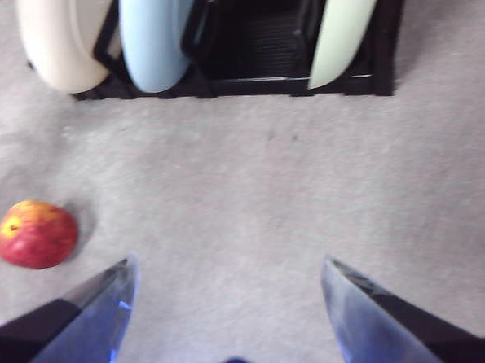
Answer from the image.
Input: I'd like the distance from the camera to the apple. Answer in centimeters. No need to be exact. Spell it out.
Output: Thirty-seven centimetres.
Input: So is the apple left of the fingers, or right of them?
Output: Left.
